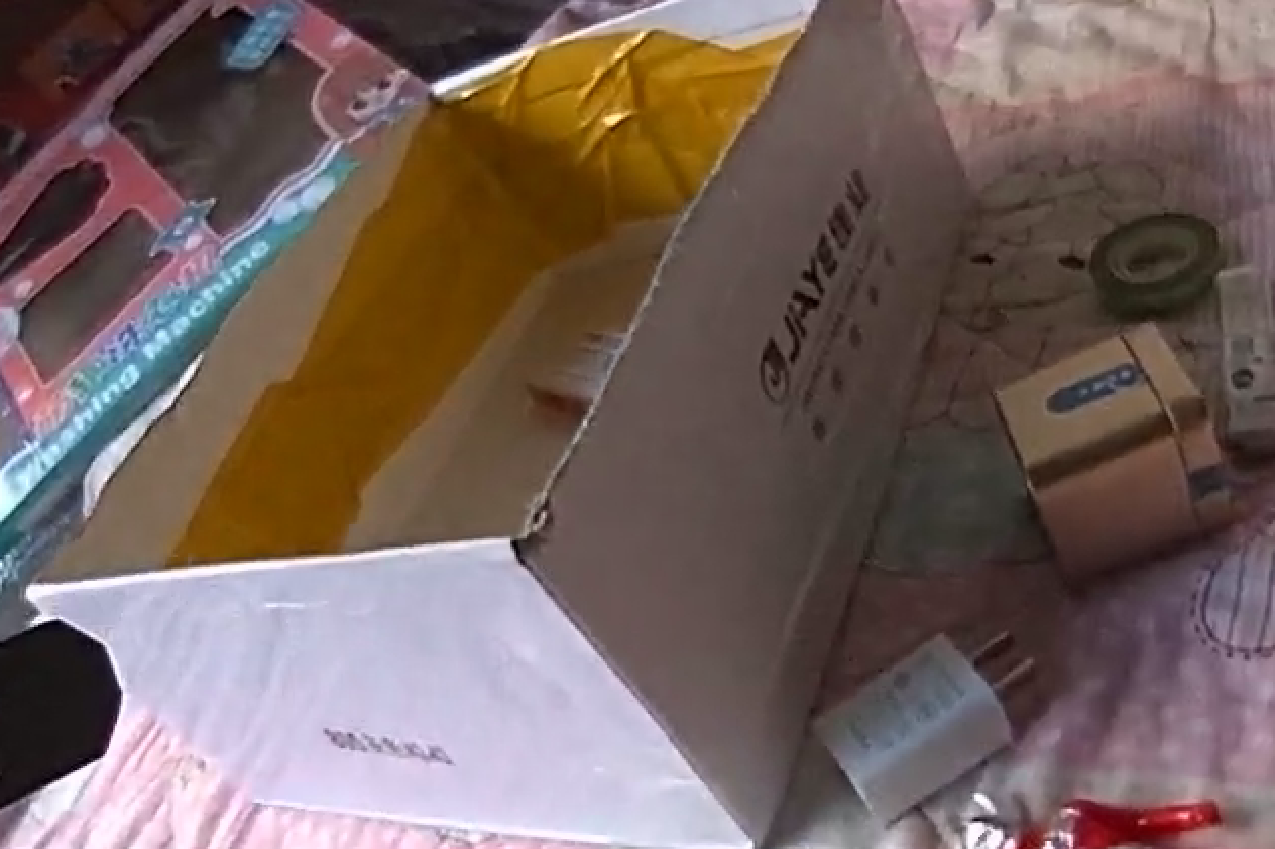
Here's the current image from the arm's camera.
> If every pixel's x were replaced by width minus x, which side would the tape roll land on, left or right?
Left
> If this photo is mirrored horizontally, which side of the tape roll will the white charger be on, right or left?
Right
